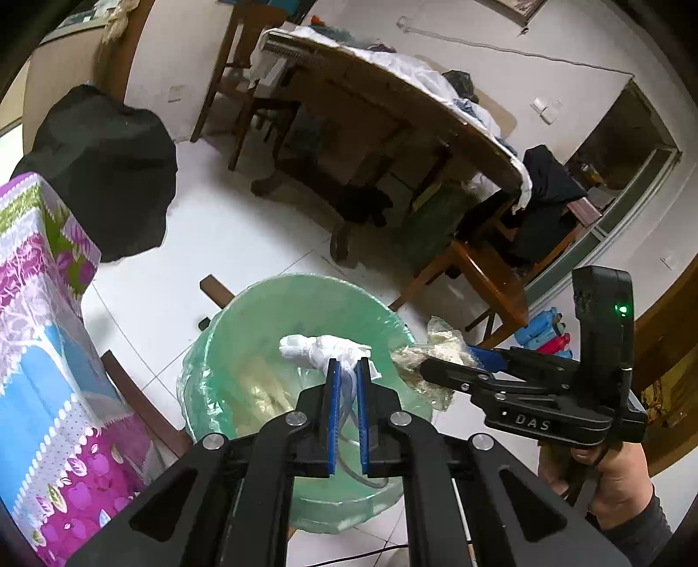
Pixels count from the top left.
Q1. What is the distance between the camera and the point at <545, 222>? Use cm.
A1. 89.0 centimetres.

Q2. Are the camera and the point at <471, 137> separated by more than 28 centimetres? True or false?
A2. true

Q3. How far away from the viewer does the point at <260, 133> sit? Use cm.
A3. It's 157.8 centimetres away.

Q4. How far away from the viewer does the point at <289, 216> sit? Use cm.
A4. Its depth is about 114.6 centimetres.

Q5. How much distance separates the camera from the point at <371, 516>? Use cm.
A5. 18.0 centimetres.

